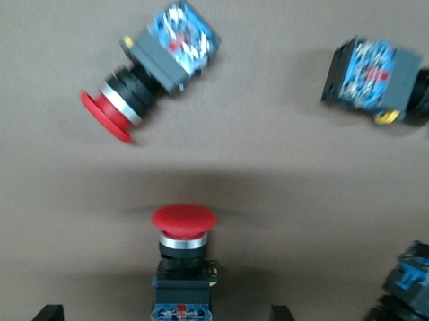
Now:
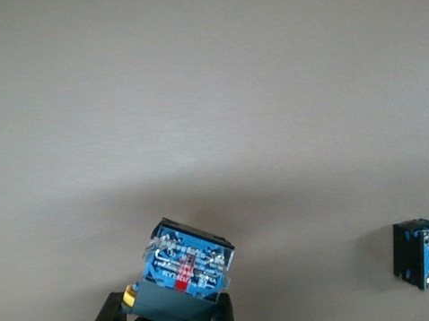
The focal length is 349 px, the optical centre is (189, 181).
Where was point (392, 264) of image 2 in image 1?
[323, 87]
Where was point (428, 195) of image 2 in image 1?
[377, 30]
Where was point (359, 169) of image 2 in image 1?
out of view
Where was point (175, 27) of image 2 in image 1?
out of view
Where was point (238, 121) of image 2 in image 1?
out of view
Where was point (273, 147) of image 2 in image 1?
out of view
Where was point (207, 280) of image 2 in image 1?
moved
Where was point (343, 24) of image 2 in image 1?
out of view
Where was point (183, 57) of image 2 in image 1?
out of view
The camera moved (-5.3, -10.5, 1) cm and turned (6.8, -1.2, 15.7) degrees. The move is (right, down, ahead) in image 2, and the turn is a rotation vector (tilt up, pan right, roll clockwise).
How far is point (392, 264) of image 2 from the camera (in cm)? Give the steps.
Same point in image 1: (323, 87)
Lens distortion: small
Corrected for the turn = (323, 87) rotated by (-6.8, 1.2, -15.7) degrees = (303, 97)
Disparity in y = 97 − 264 = -167 px
Pixels from centre = 97 − 181 = -84 px
Depth = (focal length × move down − pixels from centre × move ahead) ÷ disparity = (349 × (-10.5) − (-84) × 1) ÷ (-167) = (-3664.5 − (-84)) ÷ (-167) = -3580.5 ÷ (-167) = 21.4 cm
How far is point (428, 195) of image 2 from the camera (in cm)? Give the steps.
Same point in image 1: (377, 30)
Lens distortion: small
Corrected for the turn = (377, 30) rotated by (-6.8, 1.2, -15.7) degrees = (336, 32)
Disparity in y = 32 − 195 = -163 px
Pixels from centre = 32 − 181 = -149 px
Depth = (focal length × move down − pixels from centre × move ahead) ÷ disparity = (349 × (-10.5) − (-149) × 1) ÷ (-163) = (-3664.5 − (-149)) ÷ (-163) = -3515.5 ÷ (-163) = 21.6 cm
